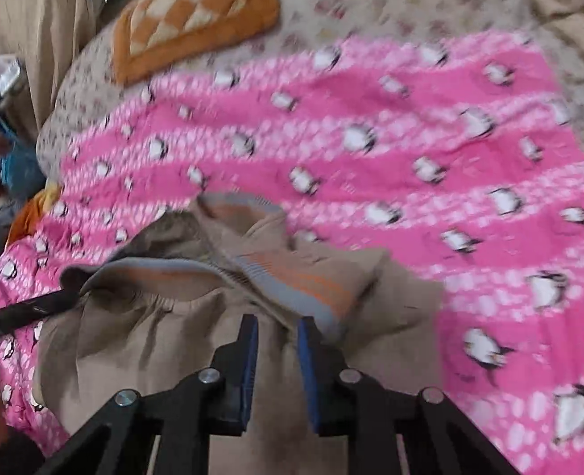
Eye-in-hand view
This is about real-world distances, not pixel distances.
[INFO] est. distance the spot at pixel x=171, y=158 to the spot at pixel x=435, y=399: 50.9 cm
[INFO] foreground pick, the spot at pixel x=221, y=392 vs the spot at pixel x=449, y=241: The spot at pixel x=221, y=392
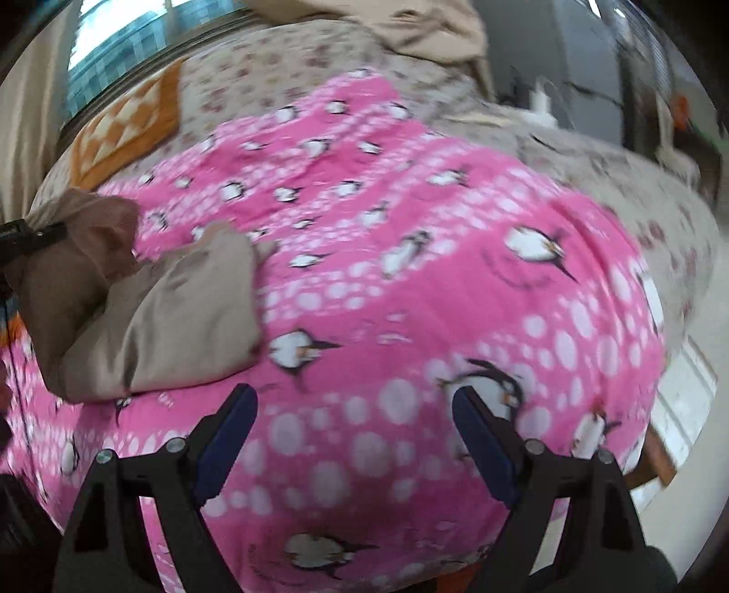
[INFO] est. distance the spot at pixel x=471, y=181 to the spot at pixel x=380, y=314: 16.4 cm
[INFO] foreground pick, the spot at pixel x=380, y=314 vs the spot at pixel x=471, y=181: The spot at pixel x=380, y=314
